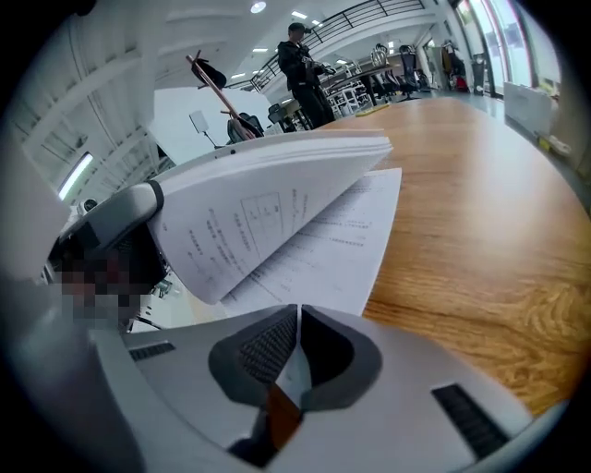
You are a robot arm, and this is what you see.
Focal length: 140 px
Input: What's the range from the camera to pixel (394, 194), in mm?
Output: 137 millimeters
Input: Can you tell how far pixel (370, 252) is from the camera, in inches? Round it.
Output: 4 inches
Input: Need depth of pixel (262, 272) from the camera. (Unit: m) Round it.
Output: 0.16 meters
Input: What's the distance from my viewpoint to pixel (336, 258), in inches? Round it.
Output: 5 inches
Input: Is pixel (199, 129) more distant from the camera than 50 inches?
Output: yes
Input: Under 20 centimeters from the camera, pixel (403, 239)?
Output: yes
